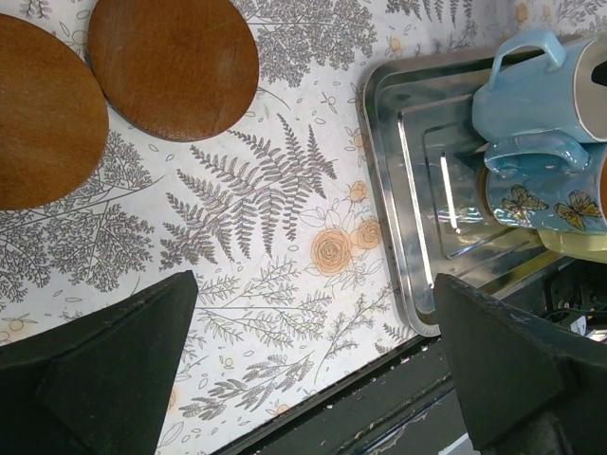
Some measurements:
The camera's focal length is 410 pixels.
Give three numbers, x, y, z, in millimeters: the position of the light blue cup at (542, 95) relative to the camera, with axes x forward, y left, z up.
[327, -180, 111]
